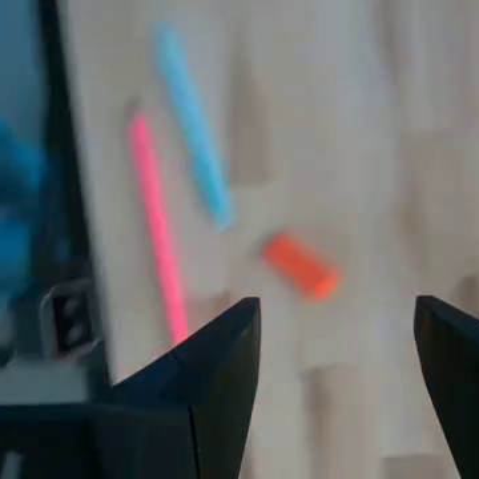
Suppose the light blue pencil at (x=190, y=120) is pushed on its right side, camera view. Does it slide toward the orange-red eraser at (x=300, y=264)? Return JSON. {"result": "no"}
If a visual-servo error is the pink pencil at (x=155, y=228)'s pixel position minus the orange-red eraser at (x=300, y=264)'s, does the x part of that error point left or right? Return JSON. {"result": "left"}
